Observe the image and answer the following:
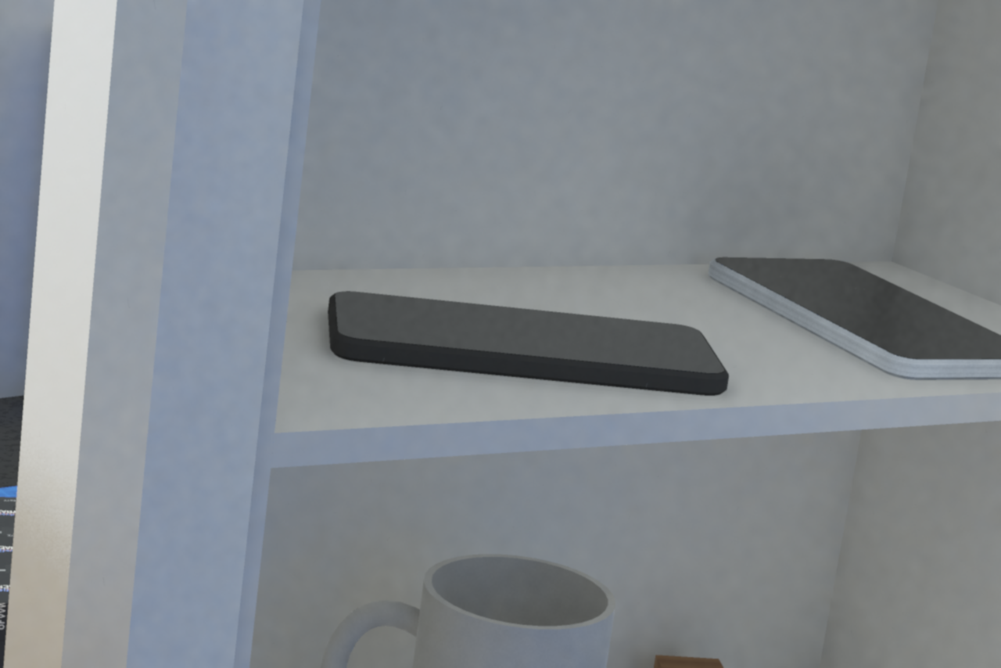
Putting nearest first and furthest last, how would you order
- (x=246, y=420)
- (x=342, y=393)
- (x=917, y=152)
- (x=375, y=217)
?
1. (x=246, y=420)
2. (x=342, y=393)
3. (x=375, y=217)
4. (x=917, y=152)

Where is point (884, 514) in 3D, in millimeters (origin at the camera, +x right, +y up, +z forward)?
(181, -85, 1066)

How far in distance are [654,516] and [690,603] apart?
0.176 ft

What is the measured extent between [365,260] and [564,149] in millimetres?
100

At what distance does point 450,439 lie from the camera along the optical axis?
2.391ft

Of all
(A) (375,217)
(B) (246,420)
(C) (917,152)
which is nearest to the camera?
(B) (246,420)

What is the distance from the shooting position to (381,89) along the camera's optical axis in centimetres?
89.1

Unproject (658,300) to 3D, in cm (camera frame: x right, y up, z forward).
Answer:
(6.4, 1.4, 92.3)

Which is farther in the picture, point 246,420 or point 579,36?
point 579,36

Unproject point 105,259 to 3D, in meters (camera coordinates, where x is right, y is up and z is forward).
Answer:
(-0.081, 0.015, 0.463)

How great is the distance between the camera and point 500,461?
3.195ft

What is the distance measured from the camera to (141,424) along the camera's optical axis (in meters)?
0.47

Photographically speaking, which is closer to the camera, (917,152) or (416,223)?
(416,223)

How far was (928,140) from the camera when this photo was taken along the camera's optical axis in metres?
1.03

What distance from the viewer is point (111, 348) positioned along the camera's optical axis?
18.43 inches

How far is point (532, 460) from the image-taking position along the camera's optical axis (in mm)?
982

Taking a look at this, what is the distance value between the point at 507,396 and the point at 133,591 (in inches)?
11.64

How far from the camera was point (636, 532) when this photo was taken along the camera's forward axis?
3.361ft

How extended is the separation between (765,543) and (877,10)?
0.25 meters

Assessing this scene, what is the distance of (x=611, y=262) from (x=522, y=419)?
0.24m

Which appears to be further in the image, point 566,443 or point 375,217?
point 375,217

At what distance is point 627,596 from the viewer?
3.389 feet

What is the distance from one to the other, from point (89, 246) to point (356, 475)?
7.55 inches
